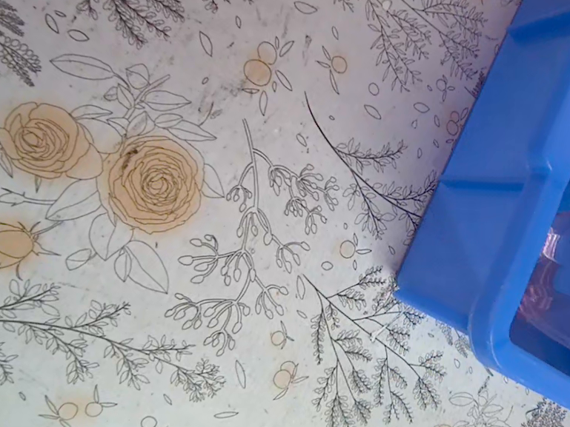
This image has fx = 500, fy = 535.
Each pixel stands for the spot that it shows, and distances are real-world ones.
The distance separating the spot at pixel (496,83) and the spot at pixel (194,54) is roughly 161 mm.
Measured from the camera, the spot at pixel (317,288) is 263 mm away.
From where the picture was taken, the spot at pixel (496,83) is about 268 mm away.
